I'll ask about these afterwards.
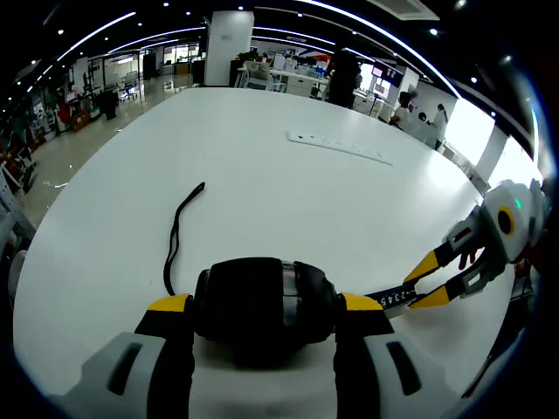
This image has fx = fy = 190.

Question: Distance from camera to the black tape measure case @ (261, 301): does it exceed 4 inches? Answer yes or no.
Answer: No.

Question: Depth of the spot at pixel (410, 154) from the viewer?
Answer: 21.5 inches.

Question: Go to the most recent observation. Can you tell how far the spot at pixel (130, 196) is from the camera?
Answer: 7.7 inches.

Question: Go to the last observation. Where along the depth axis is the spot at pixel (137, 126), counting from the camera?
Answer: 13.9 inches.

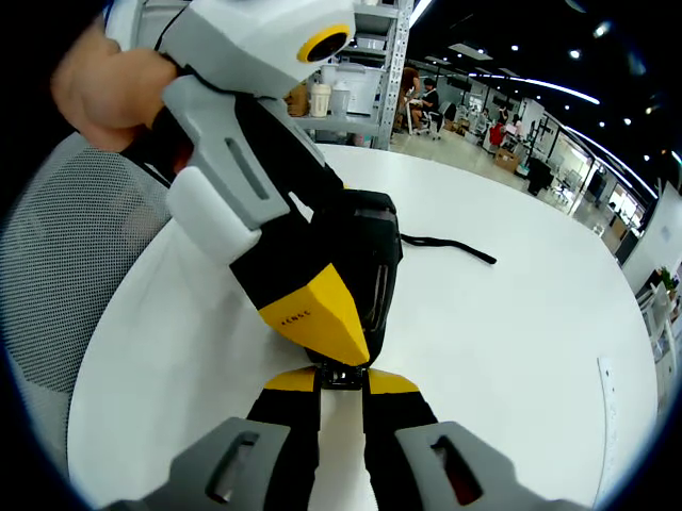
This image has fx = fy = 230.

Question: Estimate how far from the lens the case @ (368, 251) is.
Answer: 3.6 inches.

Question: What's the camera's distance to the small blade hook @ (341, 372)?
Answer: 4.5 inches.

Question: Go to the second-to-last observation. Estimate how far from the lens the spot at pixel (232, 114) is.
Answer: 17.2 inches.

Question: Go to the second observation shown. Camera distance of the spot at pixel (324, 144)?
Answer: 16.3 inches.

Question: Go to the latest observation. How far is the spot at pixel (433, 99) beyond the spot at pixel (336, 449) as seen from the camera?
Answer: 117.1 inches.

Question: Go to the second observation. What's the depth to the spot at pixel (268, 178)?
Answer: 3.0 inches.

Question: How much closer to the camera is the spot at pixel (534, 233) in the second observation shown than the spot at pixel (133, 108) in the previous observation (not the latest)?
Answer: 90.1 inches.

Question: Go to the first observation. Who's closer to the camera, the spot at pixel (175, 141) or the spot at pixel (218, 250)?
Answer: The spot at pixel (218, 250).

